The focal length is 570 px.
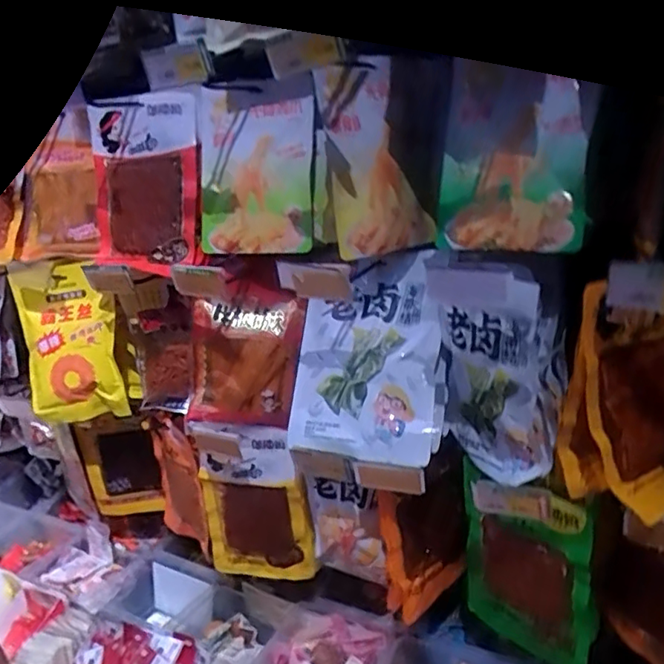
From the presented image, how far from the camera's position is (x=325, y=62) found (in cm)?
57.1

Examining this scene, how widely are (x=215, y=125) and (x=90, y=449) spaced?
66.8 centimetres

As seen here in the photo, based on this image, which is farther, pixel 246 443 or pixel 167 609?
pixel 167 609

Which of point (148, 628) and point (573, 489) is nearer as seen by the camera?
point (573, 489)

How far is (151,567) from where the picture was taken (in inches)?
49.12

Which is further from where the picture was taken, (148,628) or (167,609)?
(167,609)

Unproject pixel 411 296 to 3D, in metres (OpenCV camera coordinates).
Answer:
(0.106, -0.047, 0.760)

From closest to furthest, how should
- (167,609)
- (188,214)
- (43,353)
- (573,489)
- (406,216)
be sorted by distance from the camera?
(573,489) < (406,216) < (188,214) < (43,353) < (167,609)

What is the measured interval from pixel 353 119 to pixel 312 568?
71.6 centimetres

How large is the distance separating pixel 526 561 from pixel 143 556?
860 mm

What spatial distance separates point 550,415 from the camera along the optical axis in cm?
73.5

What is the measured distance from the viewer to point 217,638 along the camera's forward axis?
108.5cm

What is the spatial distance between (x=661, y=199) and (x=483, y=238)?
180mm

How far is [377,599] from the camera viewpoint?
3.527ft

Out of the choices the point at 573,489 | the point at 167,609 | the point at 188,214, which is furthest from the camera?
the point at 167,609

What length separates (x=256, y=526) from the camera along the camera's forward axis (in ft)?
3.080

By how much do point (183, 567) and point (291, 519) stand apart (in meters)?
0.416

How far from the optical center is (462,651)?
0.925 m

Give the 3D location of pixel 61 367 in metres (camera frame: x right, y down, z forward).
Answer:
(-0.445, 0.058, 0.934)

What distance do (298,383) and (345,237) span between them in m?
0.237

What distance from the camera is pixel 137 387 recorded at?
3.339 feet

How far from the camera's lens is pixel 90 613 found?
42.32 inches

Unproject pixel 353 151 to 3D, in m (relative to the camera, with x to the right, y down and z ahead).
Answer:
(0.026, -0.220, 0.693)
